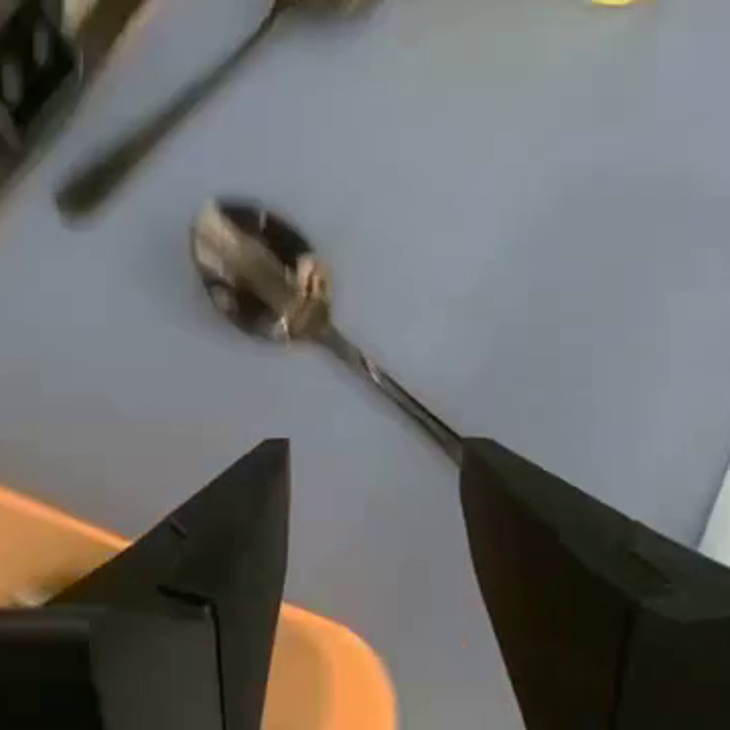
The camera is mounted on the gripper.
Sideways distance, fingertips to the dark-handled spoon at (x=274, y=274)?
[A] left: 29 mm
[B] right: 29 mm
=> [A] left: 29 mm
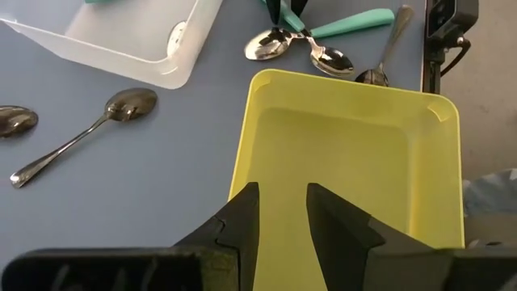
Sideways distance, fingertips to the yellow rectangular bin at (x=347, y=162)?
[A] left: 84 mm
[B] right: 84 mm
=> [B] right: 84 mm
